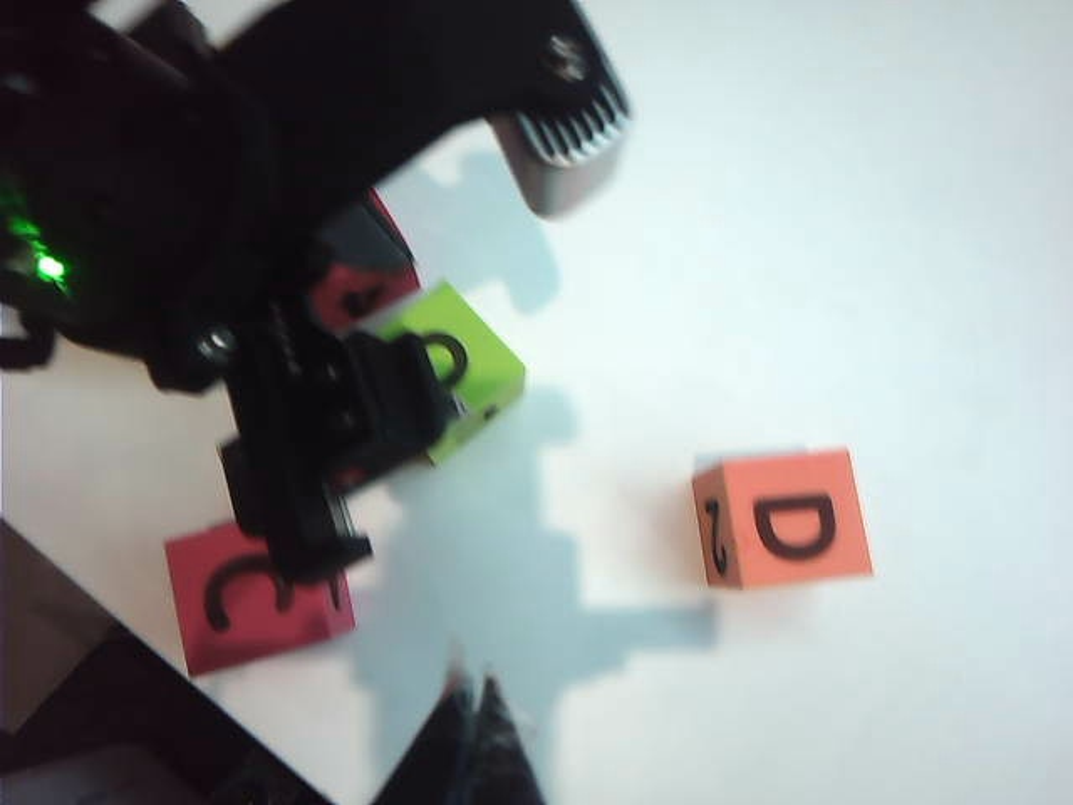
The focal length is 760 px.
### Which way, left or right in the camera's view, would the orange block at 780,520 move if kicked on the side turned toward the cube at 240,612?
right

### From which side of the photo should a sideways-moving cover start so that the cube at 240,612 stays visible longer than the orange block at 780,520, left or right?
right

